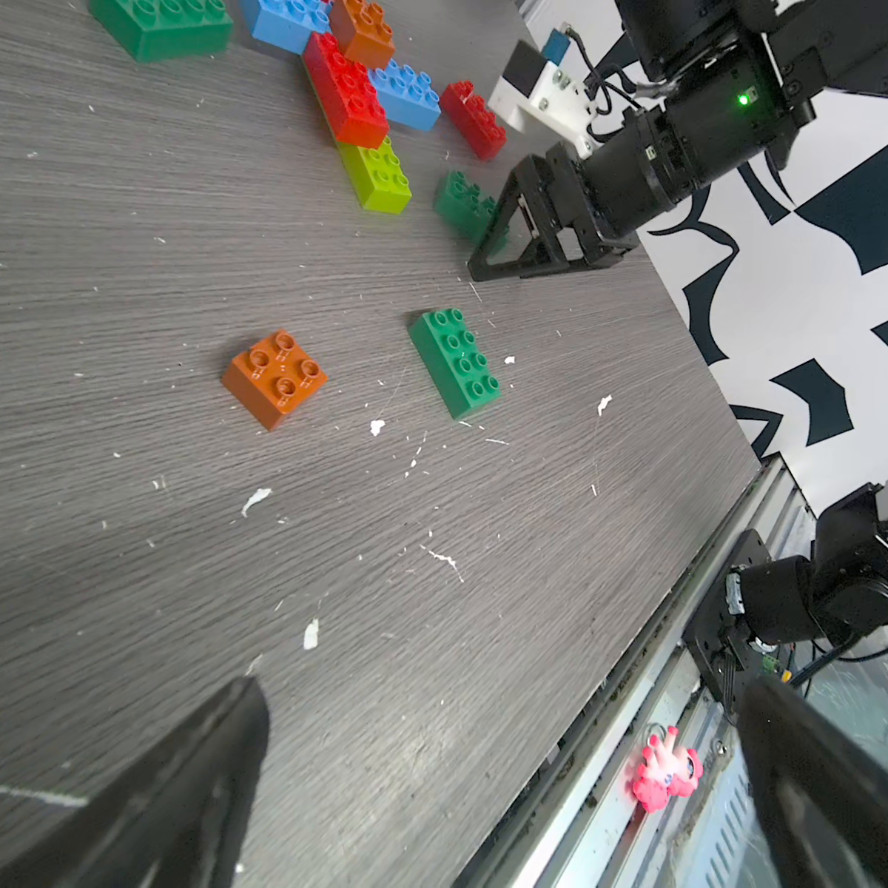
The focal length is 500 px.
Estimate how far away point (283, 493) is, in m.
0.230
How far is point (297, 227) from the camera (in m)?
0.298
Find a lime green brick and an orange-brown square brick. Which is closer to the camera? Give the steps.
Lime green brick: pixel (374, 168), depth ≈ 33.6 cm
Orange-brown square brick: pixel (271, 377), depth ≈ 22.8 cm
Depths: 22.8 < 33.6
Answer: orange-brown square brick
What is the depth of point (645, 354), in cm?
55.8
